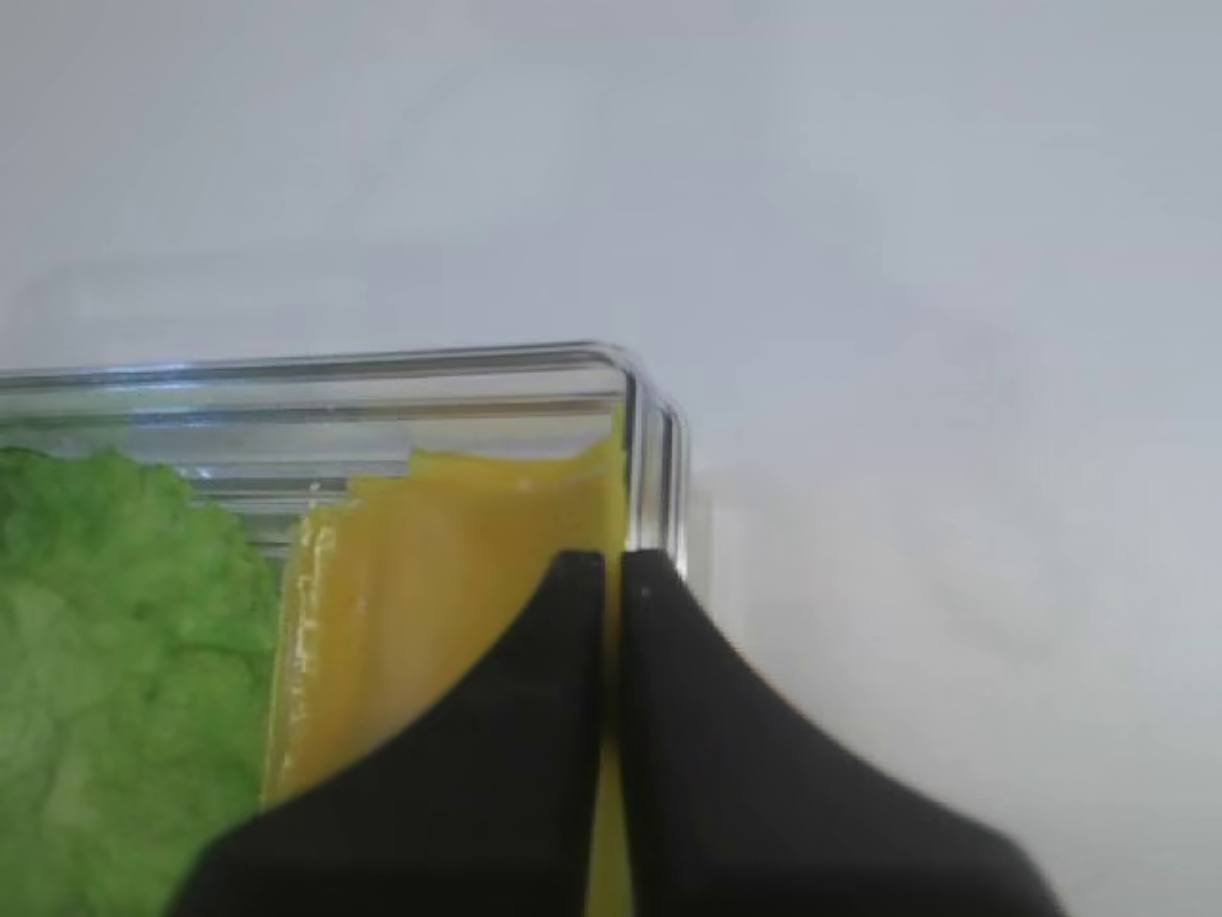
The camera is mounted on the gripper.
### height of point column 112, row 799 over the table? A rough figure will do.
Its height is 0.03 m.

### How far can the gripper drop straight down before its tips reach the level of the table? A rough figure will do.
The drop is 0.08 m.

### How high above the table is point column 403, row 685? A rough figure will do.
Its height is 0.04 m.

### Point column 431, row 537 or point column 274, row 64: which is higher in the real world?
It's point column 431, row 537.

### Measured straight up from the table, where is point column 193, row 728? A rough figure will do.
Its height is 0.03 m.

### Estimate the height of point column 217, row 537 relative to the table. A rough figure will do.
It's 0.03 m up.

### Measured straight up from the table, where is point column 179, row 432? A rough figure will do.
It's 0.04 m up.

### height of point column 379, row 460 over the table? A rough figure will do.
It's 0.03 m up.

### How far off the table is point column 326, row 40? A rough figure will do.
Its height is 0.00 m.

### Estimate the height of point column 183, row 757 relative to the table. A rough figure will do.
It's 0.03 m up.

